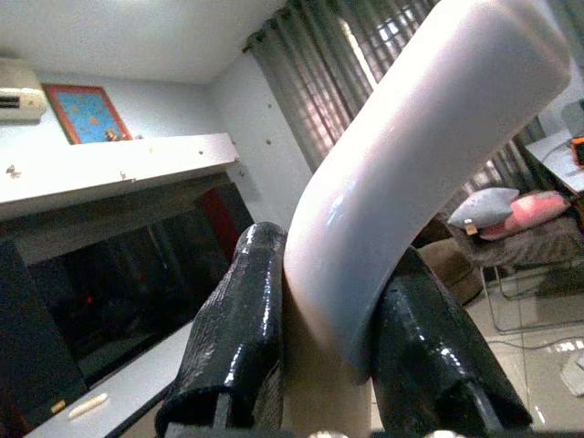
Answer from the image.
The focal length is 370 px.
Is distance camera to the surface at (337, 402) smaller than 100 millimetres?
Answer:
yes
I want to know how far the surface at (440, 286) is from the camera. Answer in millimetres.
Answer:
roughly 65 millimetres
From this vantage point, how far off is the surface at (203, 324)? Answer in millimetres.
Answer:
roughly 59 millimetres
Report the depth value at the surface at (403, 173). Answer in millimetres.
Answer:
roughly 63 millimetres
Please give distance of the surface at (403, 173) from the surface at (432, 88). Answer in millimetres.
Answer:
roughly 15 millimetres
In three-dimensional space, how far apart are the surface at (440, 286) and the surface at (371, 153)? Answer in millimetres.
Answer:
roughly 26 millimetres
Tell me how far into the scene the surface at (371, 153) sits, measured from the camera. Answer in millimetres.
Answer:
roughly 64 millimetres
